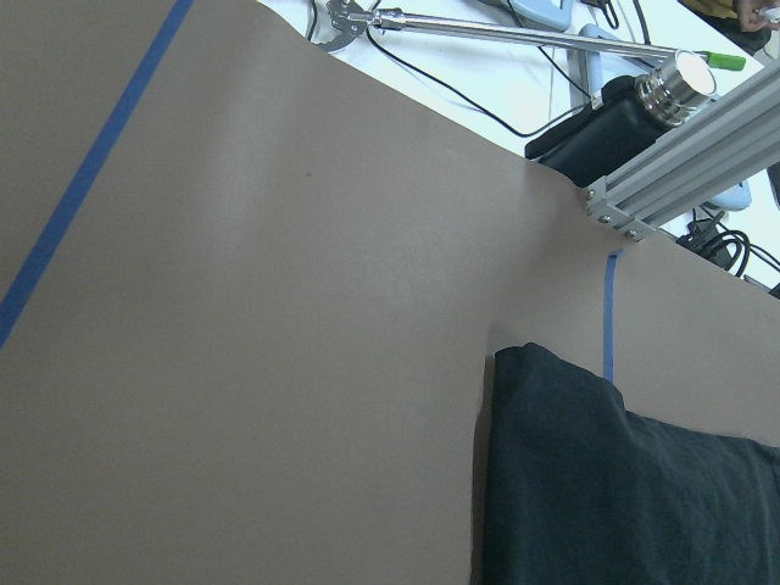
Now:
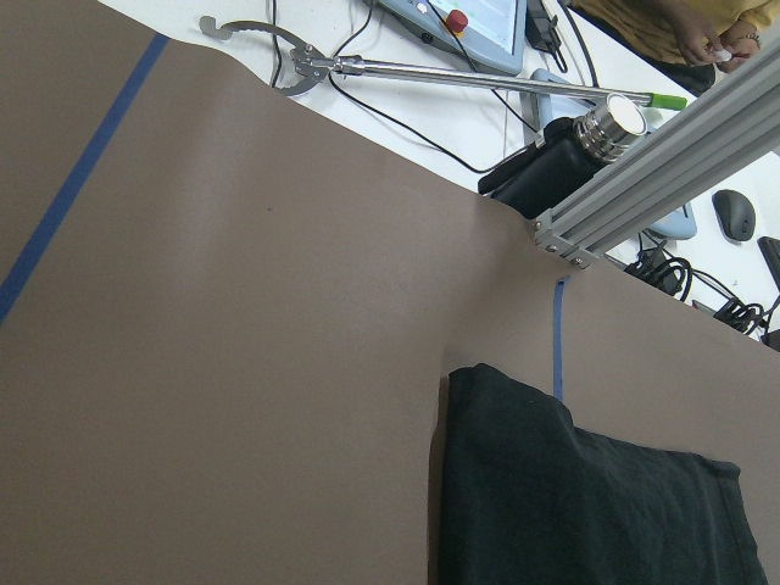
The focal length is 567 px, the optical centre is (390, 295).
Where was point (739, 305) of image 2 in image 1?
out of view
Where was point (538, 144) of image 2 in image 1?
[594, 105]
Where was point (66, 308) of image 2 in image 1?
[96, 279]
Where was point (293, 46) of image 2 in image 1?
[328, 1]
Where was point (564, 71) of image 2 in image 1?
[615, 26]
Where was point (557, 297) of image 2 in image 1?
[609, 272]
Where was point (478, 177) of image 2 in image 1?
[524, 141]
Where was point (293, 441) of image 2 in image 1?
[333, 423]
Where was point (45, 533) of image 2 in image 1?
[78, 516]
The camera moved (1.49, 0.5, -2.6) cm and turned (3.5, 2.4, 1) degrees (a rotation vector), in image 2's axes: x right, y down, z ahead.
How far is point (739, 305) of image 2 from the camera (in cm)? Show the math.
Same point in image 1: out of view, so can't triangulate
Estimated depth ≈ 78.3 cm
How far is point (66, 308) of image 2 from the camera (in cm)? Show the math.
Same point in image 1: (96, 279)
Lens distortion: small
Without the rotation = (96, 279) rotated by (-3.5, -2.4, -1) degrees = (65, 319)
Disparity in y = 319 - 308 = 11 px
Pixels from centre = 319 - 295 = 24 px
Depth = (focal length · move down - pixels from centre · move ahead) / disparity = (567 · 0.5 - 24 · (-2.6)) / 11 = (283.5 - (-62.4)) / 11 = 345.9 / 11 = 31.4 cm
